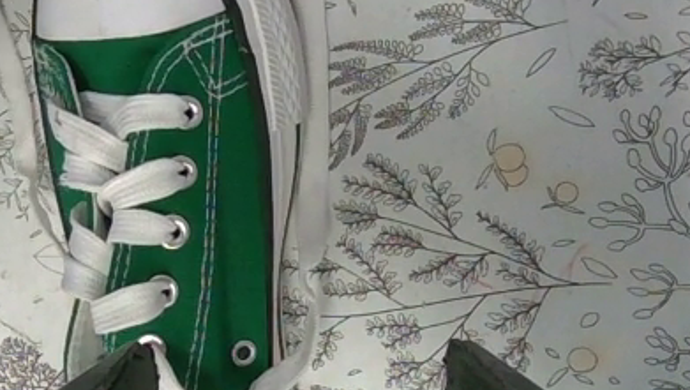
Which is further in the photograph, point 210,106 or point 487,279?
point 487,279

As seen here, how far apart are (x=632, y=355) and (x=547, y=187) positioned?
6.0cm

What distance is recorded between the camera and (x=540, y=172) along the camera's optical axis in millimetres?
242

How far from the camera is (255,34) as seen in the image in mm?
229

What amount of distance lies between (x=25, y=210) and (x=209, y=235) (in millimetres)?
119

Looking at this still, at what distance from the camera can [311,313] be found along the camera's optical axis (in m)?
0.272

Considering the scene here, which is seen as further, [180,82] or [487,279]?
[487,279]

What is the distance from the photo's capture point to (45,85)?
23.9 centimetres

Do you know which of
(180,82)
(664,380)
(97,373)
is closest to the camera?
(97,373)

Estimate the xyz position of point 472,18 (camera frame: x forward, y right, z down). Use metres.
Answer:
(0.240, 0.038, -0.053)

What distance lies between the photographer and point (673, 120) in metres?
0.229

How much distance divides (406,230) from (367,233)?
1.4 cm

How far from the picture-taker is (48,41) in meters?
0.238

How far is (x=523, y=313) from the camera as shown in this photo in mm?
251

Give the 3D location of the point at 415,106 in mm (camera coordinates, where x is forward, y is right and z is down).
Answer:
(249, 22, -28)

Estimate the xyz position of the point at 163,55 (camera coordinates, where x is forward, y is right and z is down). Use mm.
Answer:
(218, -52, -39)

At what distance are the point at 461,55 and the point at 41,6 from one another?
0.132 metres

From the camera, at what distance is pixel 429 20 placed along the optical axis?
0.798 feet

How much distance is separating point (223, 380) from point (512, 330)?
0.097 metres

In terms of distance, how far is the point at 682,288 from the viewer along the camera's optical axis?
9.28 inches

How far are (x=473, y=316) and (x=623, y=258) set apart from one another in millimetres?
51

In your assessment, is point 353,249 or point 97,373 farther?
point 353,249

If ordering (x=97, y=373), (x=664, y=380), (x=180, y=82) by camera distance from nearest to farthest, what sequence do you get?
(x=97, y=373)
(x=180, y=82)
(x=664, y=380)
